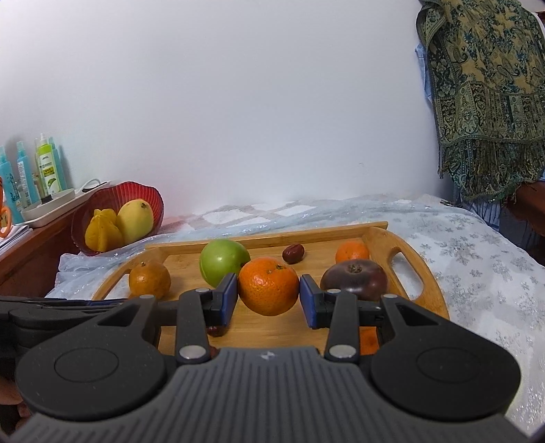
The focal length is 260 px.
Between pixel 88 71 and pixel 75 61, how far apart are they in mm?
90

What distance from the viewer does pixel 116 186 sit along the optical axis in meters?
0.552

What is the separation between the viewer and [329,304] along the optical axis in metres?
0.102

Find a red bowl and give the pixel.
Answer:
(134,195)

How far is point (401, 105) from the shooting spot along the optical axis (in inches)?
22.11

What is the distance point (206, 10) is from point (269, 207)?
1.825 feet

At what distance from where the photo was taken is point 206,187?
2.205 ft

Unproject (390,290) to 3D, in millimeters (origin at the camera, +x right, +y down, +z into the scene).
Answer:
(126, 74, 248)

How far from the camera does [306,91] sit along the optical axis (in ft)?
1.858

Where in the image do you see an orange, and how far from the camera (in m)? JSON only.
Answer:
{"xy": [268, 290], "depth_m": 0.134}

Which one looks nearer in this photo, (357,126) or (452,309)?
(452,309)

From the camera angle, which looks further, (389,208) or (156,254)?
(389,208)

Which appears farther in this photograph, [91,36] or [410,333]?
[91,36]

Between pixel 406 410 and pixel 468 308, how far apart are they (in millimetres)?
251

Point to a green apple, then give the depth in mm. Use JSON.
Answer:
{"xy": [222, 264], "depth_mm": 266}

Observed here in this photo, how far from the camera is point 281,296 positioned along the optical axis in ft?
0.442

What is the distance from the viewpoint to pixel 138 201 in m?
0.441

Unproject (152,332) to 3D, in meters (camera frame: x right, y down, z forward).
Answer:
(-0.039, 0.037, 0.072)

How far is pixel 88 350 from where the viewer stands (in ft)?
0.158

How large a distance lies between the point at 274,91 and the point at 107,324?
2.018ft

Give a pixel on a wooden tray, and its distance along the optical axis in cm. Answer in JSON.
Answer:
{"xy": [427, 290], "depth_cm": 20.1}
